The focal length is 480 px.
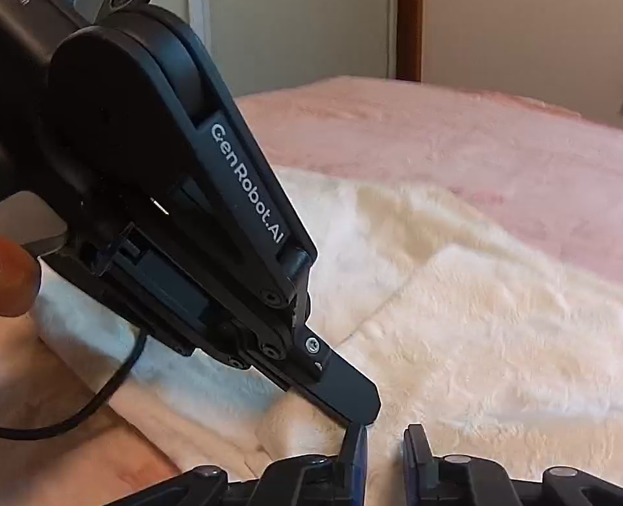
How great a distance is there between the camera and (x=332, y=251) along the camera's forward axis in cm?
23.8

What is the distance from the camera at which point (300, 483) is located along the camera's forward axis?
8.2cm

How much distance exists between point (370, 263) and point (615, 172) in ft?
1.049

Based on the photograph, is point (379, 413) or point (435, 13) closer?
point (379, 413)

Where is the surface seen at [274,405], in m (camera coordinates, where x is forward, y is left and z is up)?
(0.148, 0.012, -0.047)

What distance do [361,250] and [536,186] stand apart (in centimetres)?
19.6

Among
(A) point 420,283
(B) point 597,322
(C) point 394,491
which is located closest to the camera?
(C) point 394,491

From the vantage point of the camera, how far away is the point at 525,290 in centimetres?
19.5

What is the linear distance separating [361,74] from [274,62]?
37.6 centimetres

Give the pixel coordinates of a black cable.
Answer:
(32, 433)

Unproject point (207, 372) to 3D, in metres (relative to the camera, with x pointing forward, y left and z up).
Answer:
(0.181, 0.041, -0.045)

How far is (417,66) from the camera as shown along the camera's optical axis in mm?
1594

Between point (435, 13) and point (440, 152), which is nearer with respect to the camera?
point (440, 152)

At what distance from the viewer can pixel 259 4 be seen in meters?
1.140

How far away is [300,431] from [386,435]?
0.027m

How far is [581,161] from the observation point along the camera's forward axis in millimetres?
418

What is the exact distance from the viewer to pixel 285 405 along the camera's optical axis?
0.468ft

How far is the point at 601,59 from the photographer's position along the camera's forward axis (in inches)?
45.92
